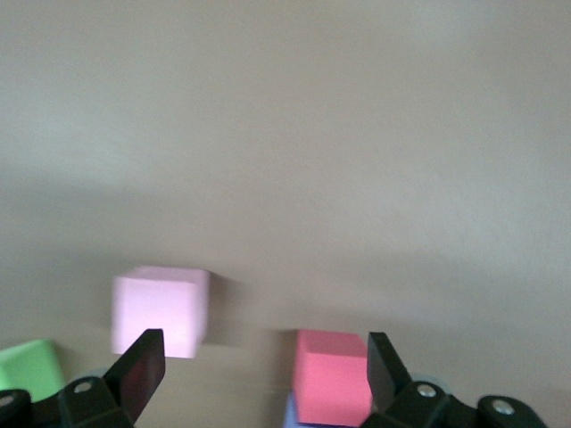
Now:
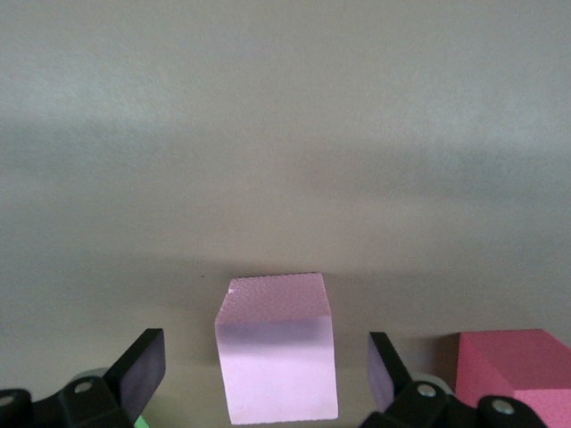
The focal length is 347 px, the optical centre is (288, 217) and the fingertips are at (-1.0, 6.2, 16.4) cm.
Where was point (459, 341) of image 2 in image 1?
[298, 334]
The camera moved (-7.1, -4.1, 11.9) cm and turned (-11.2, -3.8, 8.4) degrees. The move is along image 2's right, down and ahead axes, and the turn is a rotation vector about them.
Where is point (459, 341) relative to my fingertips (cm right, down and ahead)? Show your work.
Match in image 1: (298, 334)
Lens distortion: small
With the camera's turn undone = (298, 334) rotated by (11.2, 3.8, -8.4) degrees = (332, 259)
Disparity in x = 332 - 459 = -127 px
Pixels from centre = 332 - 288 = 44 px
Depth = (focal length × move right - pixels from centre × move ahead) / disparity = (347 × (-7.1) - 44 × 11.9) / (-127) = (-2463.7 - 523.6) / (-127) = -2987.3 / (-127) = 23.5 cm
Right of the camera ≈ 11.8 cm
Down from the camera ≈ 8.4 cm
Offset = (right, down, depth) - fingertips = (11.8, 8.4, 23.5) - (-1.0, 6.2, 16.4) = (12.8, 2.2, 7.1) cm
Would the fingertips close on that exact spot? no
